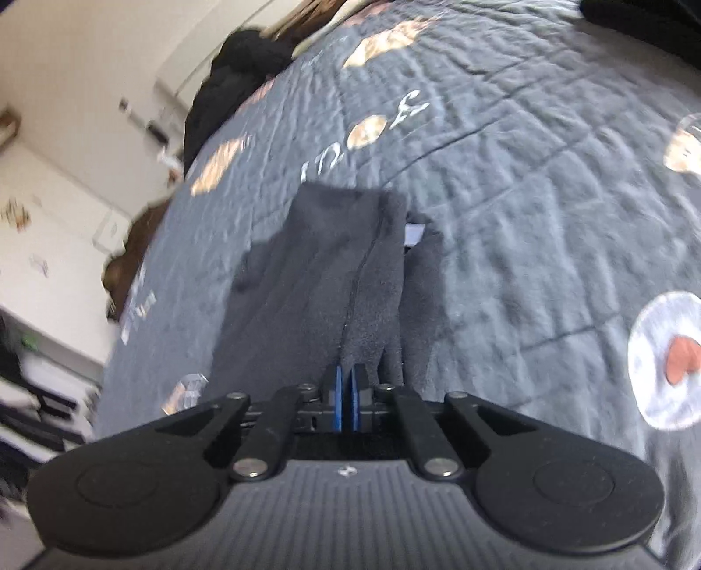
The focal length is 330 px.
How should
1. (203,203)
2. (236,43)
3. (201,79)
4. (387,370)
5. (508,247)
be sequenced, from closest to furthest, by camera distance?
(387,370)
(508,247)
(203,203)
(236,43)
(201,79)

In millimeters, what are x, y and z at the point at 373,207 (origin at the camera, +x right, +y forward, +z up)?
(19, 228, 63)

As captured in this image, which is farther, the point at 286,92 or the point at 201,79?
the point at 201,79

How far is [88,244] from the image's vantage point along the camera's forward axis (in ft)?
5.642

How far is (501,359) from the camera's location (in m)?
0.154

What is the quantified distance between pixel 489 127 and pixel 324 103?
384 millimetres

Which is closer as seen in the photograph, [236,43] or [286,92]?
[286,92]

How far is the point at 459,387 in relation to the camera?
0.161 metres

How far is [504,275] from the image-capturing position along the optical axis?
176 mm

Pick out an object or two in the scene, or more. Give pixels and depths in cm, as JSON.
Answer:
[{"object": "bedspread", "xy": [526, 219], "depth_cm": 18.3}]

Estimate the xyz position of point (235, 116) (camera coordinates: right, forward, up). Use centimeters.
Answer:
(-41.2, 103.1, 66.0)

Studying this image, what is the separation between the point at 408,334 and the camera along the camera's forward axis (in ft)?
0.547

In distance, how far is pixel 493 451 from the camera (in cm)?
6.0

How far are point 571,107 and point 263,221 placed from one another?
381 millimetres

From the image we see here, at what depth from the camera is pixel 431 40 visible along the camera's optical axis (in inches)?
16.39

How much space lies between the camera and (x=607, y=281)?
0.437 feet

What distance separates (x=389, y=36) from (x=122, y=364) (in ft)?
3.006

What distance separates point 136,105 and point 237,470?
2.200 meters
